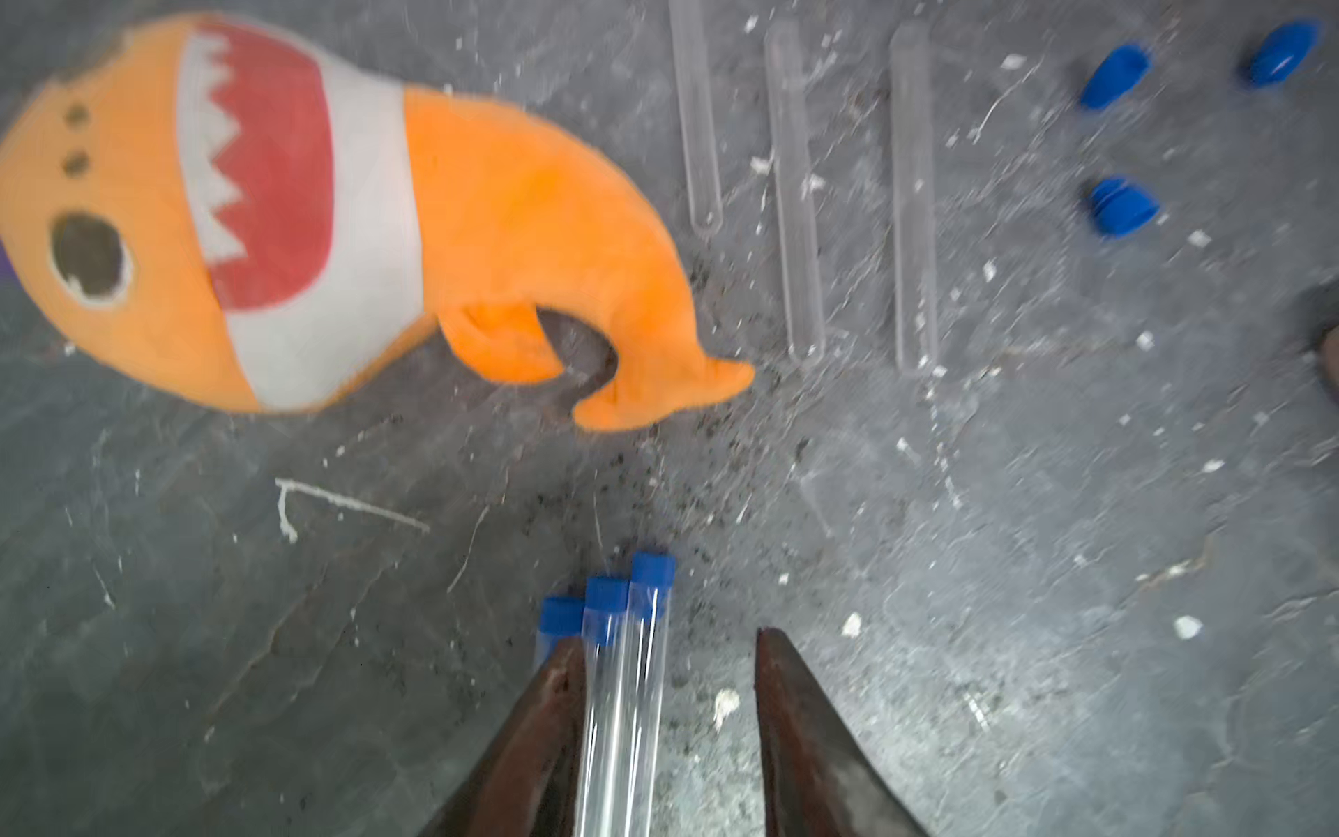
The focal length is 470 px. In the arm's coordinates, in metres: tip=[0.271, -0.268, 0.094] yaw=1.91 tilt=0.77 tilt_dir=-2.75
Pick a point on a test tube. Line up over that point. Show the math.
Test tube: at (602, 786)
Spot straight below the gripper: (679, 614)
Error right in the picture ≈ -0.028 m
Error up in the picture ≈ -0.052 m
Picture right, in the arm's axes = (cos(yaw), sin(yaw)) = (cos(1.91), sin(1.91)) = (-0.333, 0.943)
Picture up, in the arm's axes = (-sin(yaw), cos(yaw)) = (-0.943, -0.333)
Move = error right × picture right + error up × picture up = -0.028 × (-0.333, 0.943) + (-0.052) × (-0.943, -0.333) = (0.058, -0.009) m
Goal = tip + move = (0.271, -0.268) + (0.058, -0.009) = (0.329, -0.277) m
Distance to move = √(0.058² + (-0.009)²) = 0.059 m
Lined up already (within 0.02 m)? 0.059 ≥ 0.02, so no
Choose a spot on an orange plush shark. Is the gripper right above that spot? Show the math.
Orange plush shark: at (258, 207)
Spot straight below the gripper: (679, 614)
Error right in the picture ≈ -0.112 m
Error up in the picture ≈ 0.105 m
Picture right, in the arm's axes = (cos(yaw), sin(yaw)) = (cos(1.91), sin(1.91)) = (-0.333, 0.943)
Picture up, in the arm's axes = (-sin(yaw), cos(yaw)) = (-0.943, -0.333)
Move = error right × picture right + error up × picture up = -0.112 × (-0.333, 0.943) + 0.105 × (-0.943, -0.333) = (-0.062, -0.141) m
Goal = tip + move = (0.271, -0.268) + (-0.062, -0.141) = (0.209, -0.409) m
Distance to move = √((-0.062)² + (-0.141)²) = 0.154 m
Lined up (within 0.02 m)? 0.154 ≥ 0.02, so no
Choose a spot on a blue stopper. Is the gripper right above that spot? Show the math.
Blue stopper: at (1118, 74)
Spot straight below the gripper: (679, 614)
Error right in the picture ≈ 0.186 m
Error up in the picture ≈ 0.199 m
Picture right, in the arm's axes = (cos(yaw), sin(yaw)) = (cos(1.91), sin(1.91)) = (-0.333, 0.943)
Picture up, in the arm's axes = (-sin(yaw), cos(yaw)) = (-0.943, -0.333)
Move = error right × picture right + error up × picture up = 0.186 × (-0.333, 0.943) + 0.199 × (-0.943, -0.333) = (-0.250, 0.109) m
Goal = tip + move = (0.271, -0.268) + (-0.250, 0.109) = (0.021, -0.159) m
Distance to move = √((-0.250)² + 0.109²) = 0.273 m
Lined up (within 0.02 m)? 0.273 ≥ 0.02, so no
